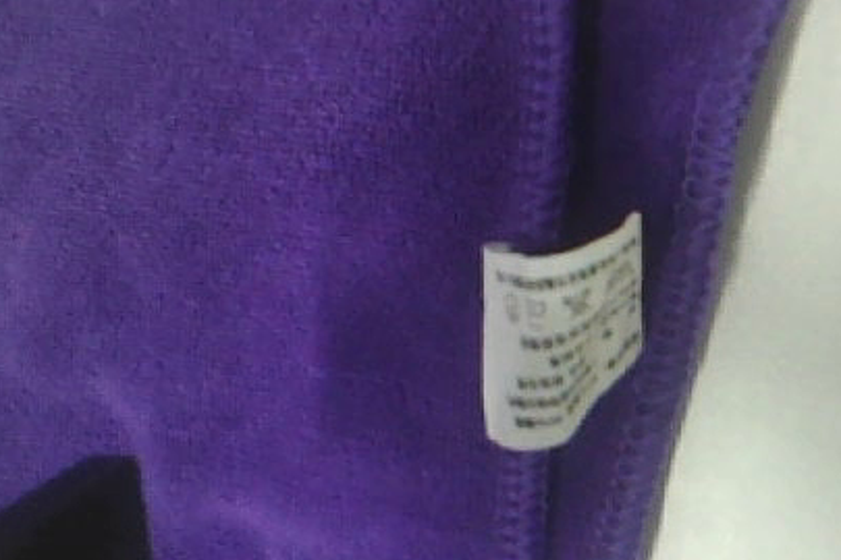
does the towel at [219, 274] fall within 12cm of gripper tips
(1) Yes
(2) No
1
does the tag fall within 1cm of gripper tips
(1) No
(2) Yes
1
